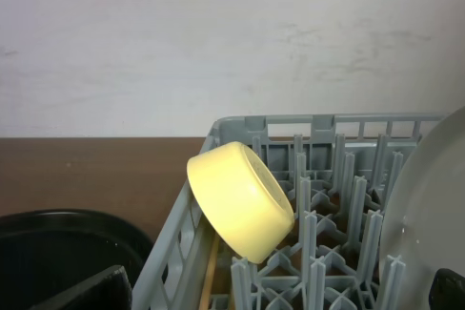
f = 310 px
1. How far are the pincers' tips from the bowl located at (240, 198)? In mm, please. Leave out the unit.
148
